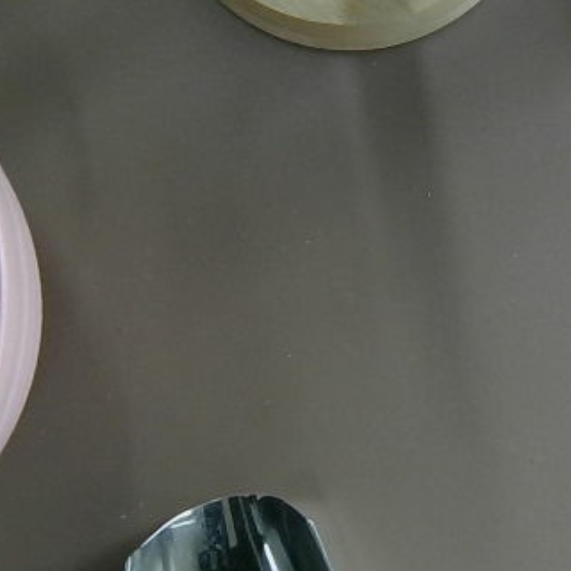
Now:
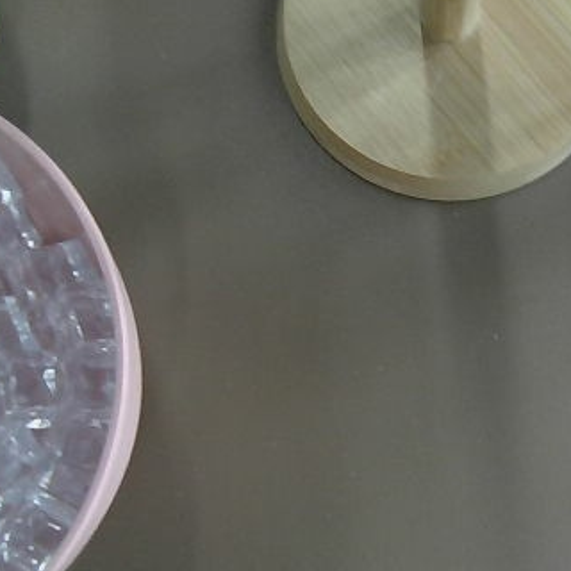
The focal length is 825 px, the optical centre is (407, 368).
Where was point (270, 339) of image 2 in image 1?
[185, 222]
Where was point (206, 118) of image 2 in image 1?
out of view
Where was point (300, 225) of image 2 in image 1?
[204, 93]
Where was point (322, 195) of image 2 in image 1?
[224, 56]
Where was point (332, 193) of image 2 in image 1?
[236, 53]
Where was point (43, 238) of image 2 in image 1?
out of view
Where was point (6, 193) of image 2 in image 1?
out of view
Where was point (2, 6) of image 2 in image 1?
out of view
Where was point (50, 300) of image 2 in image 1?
out of view
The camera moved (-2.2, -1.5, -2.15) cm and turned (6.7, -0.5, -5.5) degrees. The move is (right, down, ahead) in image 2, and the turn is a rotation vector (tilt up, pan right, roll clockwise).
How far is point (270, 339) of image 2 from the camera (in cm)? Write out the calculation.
Match in image 1: (185, 222)
Lens distortion: small
Without the rotation = (185, 222) rotated by (-6.7, 0.5, 5.5) degrees = (206, 300)
Disparity in x = 206 - 270 = -64 px
Pixels from centre = 206 - 407 = -201 px
Depth = (focal length * move right - pixels from centre * move ahead) / disparity = (825 * (-2.2) - (-201) * (-2.15)) / (-64) = (-1815 - 432.15) / (-64) = -2247.15 / (-64) = 35.1 cm
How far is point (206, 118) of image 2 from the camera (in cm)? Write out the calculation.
Match in image 1: out of view, so can't triangulate
Estimated depth ≈ 36.9 cm
